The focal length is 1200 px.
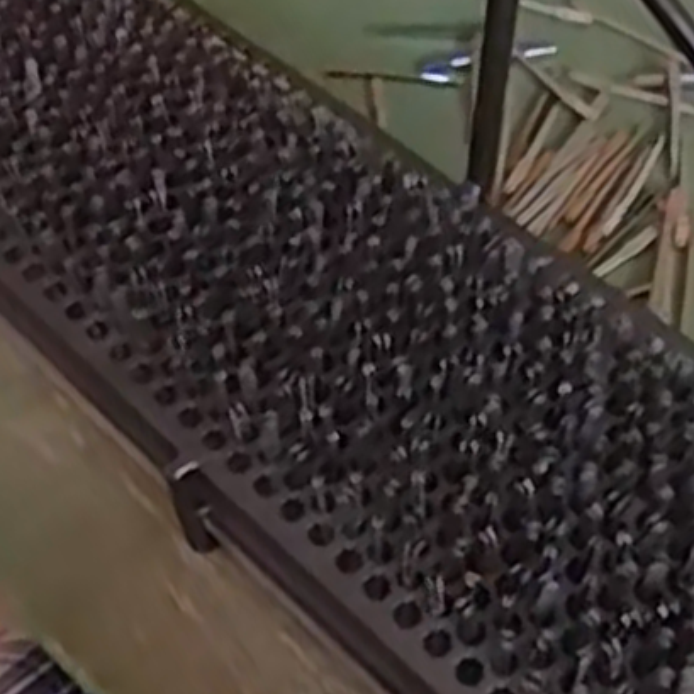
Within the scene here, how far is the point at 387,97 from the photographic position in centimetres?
56.2

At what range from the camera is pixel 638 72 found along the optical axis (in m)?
0.563

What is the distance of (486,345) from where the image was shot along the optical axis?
39.3 centimetres

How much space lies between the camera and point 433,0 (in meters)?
0.570

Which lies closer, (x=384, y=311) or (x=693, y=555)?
(x=693, y=555)

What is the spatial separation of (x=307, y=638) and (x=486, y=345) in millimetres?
118

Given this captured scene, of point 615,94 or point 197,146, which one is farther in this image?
point 615,94

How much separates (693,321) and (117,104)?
0.799ft

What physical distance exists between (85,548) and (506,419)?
16.7 cm

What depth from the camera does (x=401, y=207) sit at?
0.419 metres

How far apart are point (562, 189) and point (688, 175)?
5.6cm

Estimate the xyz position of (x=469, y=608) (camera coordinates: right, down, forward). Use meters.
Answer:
(0.035, 0.074, 0.357)

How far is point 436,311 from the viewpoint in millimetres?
397

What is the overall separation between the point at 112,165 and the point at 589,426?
194mm

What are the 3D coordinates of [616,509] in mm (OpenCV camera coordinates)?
(80, 47, 363)

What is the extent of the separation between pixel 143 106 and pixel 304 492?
0.166 m

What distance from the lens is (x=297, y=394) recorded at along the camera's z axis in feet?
1.269

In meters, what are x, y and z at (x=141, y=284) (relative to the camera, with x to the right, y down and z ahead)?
(-0.070, -0.022, 0.411)

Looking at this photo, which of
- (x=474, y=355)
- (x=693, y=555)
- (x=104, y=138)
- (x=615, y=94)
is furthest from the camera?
(x=615, y=94)

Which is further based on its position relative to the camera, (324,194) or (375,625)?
(324,194)

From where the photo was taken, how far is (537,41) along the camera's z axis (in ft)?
1.875

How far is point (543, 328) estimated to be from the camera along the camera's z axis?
0.395m

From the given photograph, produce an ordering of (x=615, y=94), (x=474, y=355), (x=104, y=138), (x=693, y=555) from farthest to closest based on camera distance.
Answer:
(x=615, y=94) > (x=104, y=138) > (x=474, y=355) > (x=693, y=555)
